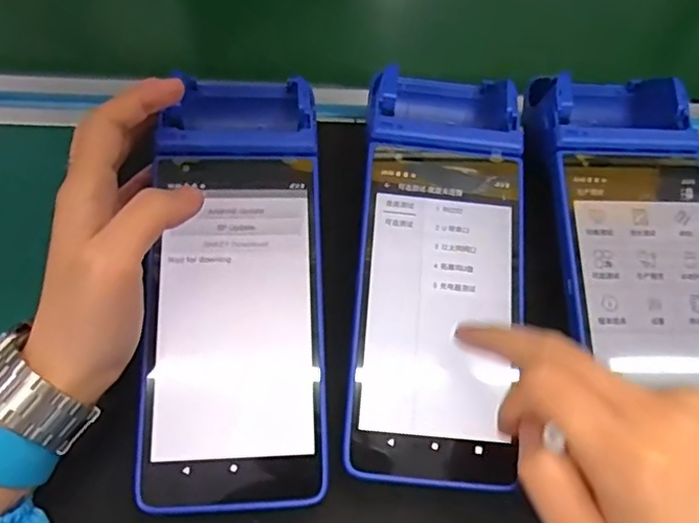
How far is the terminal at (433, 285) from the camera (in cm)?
30.2
